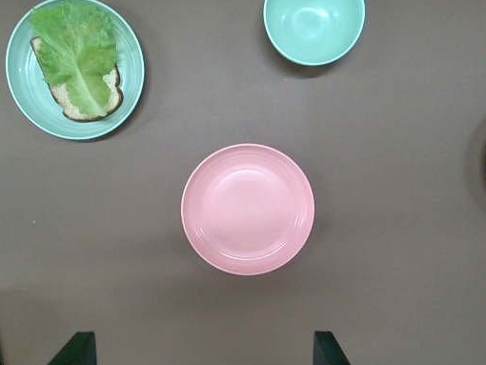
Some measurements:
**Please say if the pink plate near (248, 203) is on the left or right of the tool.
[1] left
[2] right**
2

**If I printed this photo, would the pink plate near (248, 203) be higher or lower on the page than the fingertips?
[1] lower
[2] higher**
2

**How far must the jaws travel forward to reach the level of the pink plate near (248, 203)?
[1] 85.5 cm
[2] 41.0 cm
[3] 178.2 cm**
2

